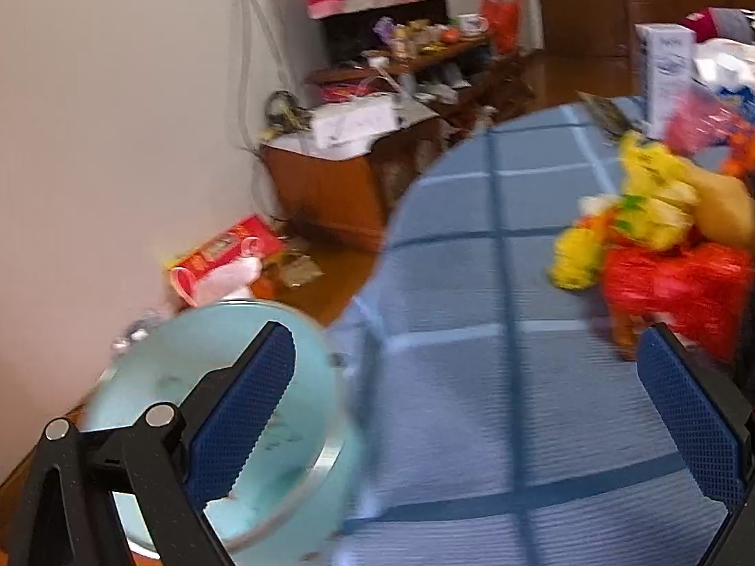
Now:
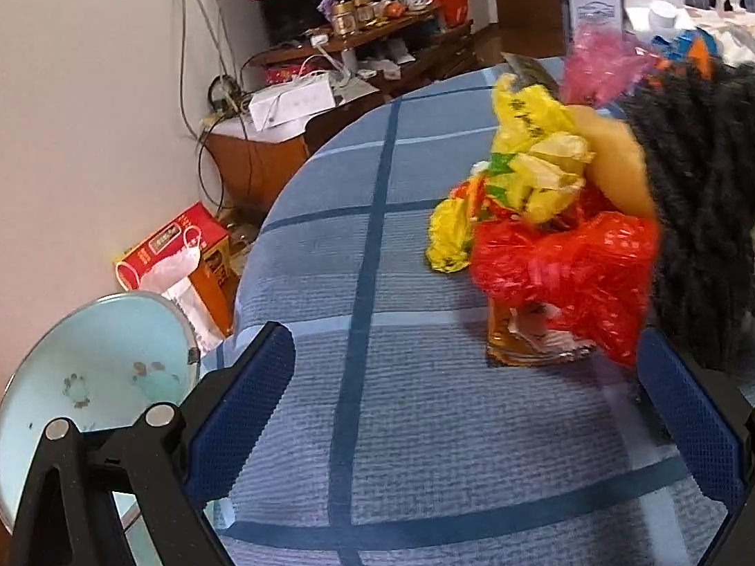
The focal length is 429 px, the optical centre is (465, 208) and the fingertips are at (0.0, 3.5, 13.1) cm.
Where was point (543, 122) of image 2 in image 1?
[665, 173]
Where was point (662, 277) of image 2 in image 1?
out of view
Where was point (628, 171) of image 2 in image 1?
[727, 214]
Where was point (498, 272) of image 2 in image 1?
[628, 287]
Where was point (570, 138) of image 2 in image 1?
[684, 186]
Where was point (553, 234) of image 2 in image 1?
[671, 259]
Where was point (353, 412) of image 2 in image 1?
[515, 399]
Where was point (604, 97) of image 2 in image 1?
[694, 149]
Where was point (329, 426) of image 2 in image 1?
[497, 412]
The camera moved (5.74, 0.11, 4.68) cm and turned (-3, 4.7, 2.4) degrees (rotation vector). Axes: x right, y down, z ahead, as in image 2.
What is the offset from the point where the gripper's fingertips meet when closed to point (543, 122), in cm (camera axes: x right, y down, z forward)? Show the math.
Match in image 1: (665, 173)
Lens distortion: too large to triangulate
Depth by eye: about 17.9 cm
Right of the camera = (x - centre x) * depth / focal length = (543 - 465) * 17.9 / 429 = 3.3 cm
Down from the camera = (y - centre y) * depth / focal length = (122 - 208) * 17.9 / 429 = -3.6 cm
From the fingertips = (right, down, depth) - fingertips = (3.3, -3.6, 17.9) - (0.0, 3.5, 13.1) = (3.3, -7.1, 4.8) cm
Between the fingers? no
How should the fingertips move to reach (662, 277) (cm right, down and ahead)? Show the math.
Match in image 1: out of view, so can't triangulate
Depth by eye: about 11.6 cm
Right of the camera: about 5.8 cm
Down from the camera: about 2.0 cm
From the fingertips = (right, down, depth) - fingertips = (5.8, 2.0, 11.6) - (0.0, 3.5, 13.1) = (5.8, -1.5, -1.5) cm
Between the fingers? no
